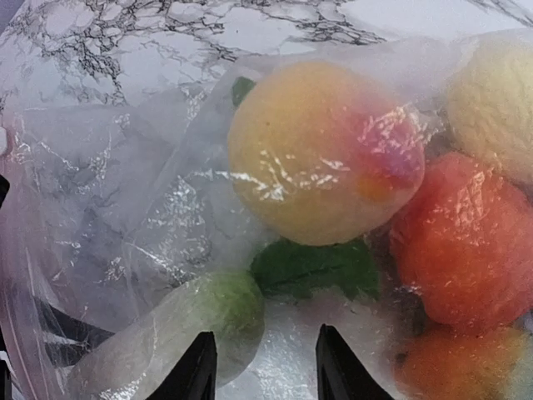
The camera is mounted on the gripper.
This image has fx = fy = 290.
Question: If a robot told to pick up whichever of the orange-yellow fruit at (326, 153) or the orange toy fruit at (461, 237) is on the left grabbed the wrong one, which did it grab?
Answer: The orange toy fruit.

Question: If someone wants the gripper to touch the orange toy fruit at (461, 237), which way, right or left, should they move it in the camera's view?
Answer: Right.

